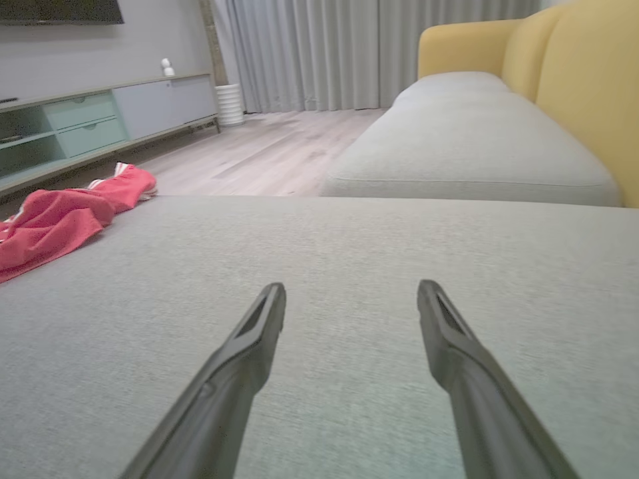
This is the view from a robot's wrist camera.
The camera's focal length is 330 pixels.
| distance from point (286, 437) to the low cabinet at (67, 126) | 241.3 centimeters |
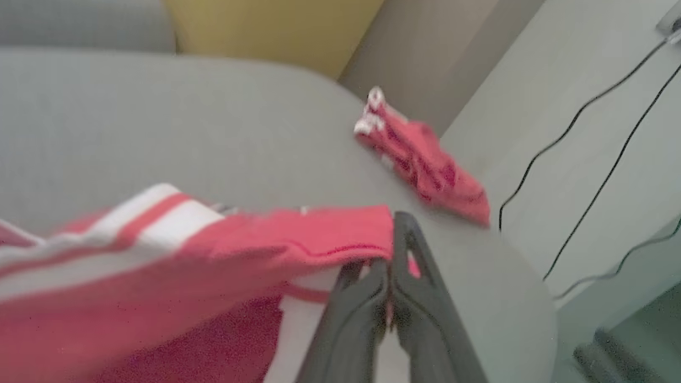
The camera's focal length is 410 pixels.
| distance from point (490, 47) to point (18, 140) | 81.1 centimeters |
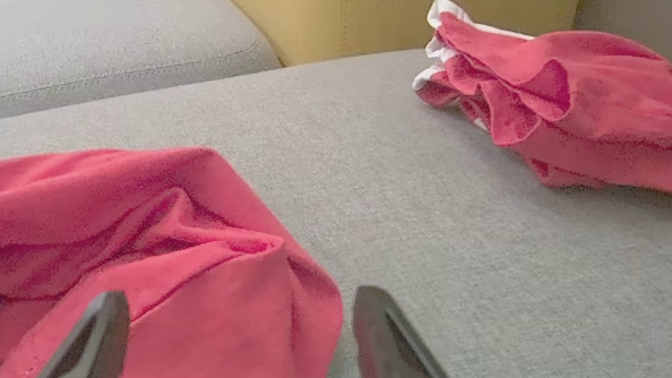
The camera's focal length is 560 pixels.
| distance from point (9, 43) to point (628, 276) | 67.8 centimeters |
